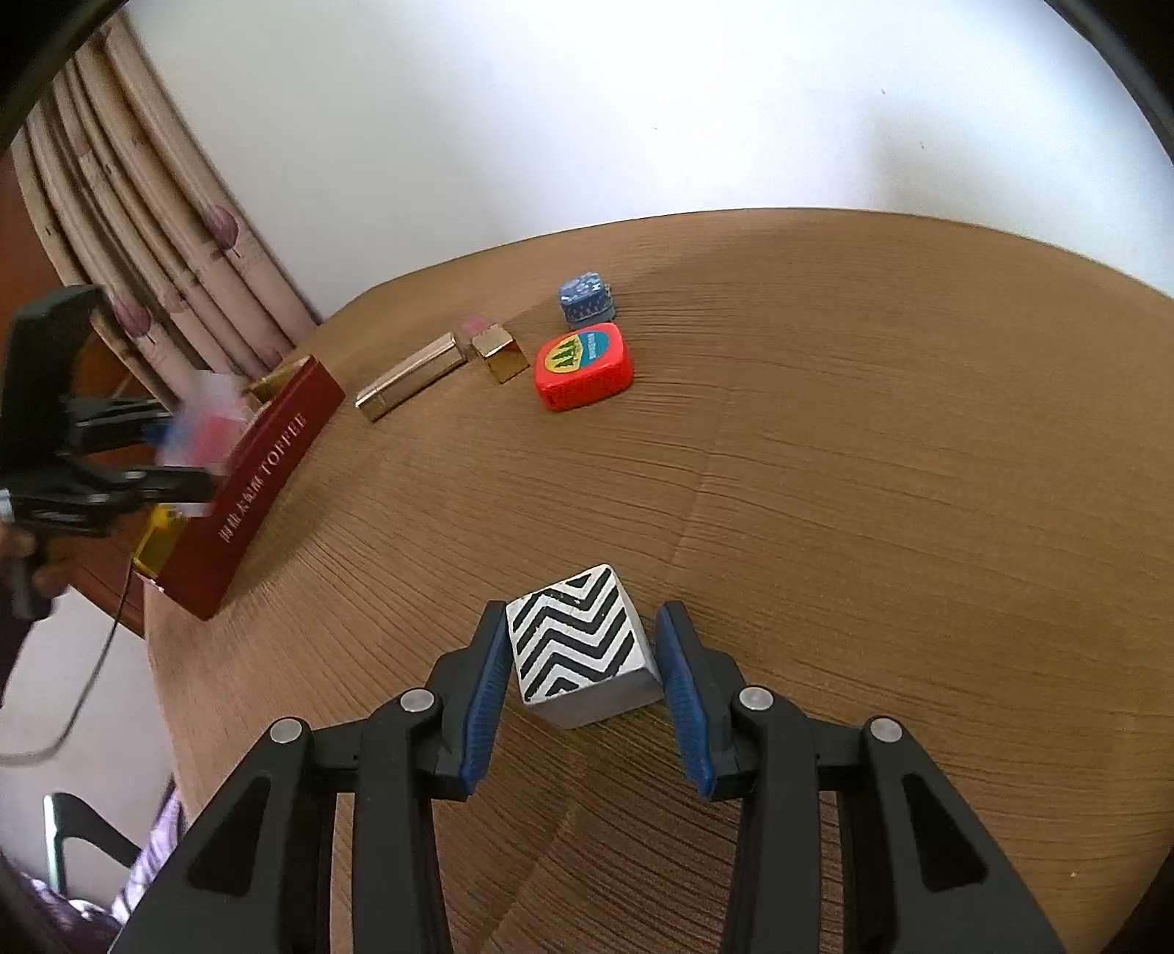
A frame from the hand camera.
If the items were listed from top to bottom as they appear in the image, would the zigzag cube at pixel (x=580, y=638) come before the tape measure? No.
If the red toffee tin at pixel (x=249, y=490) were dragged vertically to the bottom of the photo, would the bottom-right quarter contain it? No.
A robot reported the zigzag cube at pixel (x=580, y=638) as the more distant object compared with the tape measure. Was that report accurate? No.
